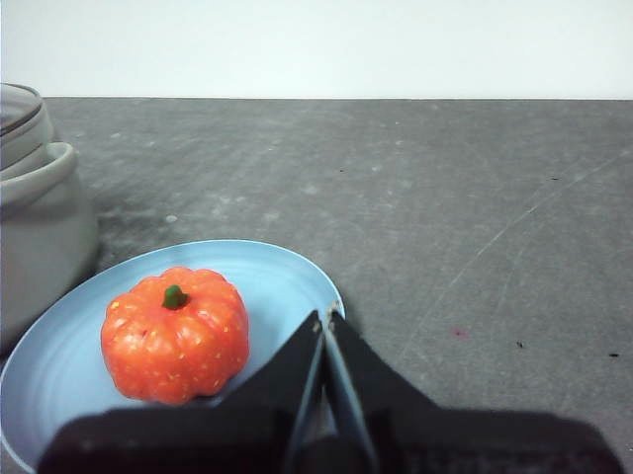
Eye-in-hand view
Identify the one closer to the camera: the point at (316, 58) or the point at (502, 223).
point at (502, 223)

From where this photo was taken, how far away is the point at (134, 251)? (in inches) Roughly is fine. Digits only.
16

Tell me how much more distant the point at (48, 41) is than the point at (417, 180). (in inches) Roughly is fine. Digits only.
14

how far the point at (134, 251) from the point at (568, 316)
(in inches) Roughly is fine. Digits only.
14

Range to the point at (568, 316)? (in inches) Roughly is fine. Digits only.
12

distance camera the point at (256, 17)
(in inches) Roughly is fine. Digits only.
29

